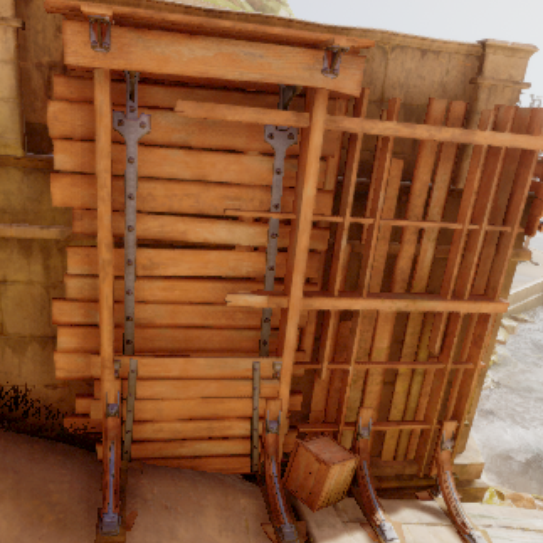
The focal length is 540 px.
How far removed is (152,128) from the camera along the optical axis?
5483mm

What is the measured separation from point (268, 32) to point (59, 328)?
354cm

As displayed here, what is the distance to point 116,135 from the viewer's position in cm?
542

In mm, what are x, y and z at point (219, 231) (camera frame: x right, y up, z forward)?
(-569, 390, 5884)

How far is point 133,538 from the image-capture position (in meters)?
4.82

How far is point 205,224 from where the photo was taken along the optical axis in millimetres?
5833

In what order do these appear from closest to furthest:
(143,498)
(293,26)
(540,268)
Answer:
(143,498) < (293,26) < (540,268)

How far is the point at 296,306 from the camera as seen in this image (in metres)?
5.97

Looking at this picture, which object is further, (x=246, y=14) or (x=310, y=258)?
(x=310, y=258)

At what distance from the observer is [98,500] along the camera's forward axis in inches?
206

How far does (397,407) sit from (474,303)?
1681 millimetres

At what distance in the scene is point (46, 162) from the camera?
5446mm

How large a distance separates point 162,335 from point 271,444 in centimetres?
184

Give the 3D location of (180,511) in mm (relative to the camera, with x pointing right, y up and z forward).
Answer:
(-973, -2577, 5382)

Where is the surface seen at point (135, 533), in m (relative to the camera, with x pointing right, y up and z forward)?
(-1.34, -2.58, 4.89)

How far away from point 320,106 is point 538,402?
15.2m

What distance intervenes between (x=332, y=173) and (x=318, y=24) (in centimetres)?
142

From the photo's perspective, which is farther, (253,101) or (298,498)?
(298,498)

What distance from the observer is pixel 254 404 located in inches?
243

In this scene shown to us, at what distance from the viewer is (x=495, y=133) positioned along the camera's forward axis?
6085 millimetres

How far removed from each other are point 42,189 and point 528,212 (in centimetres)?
560

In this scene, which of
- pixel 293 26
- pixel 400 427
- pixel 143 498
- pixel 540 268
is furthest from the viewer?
pixel 540 268
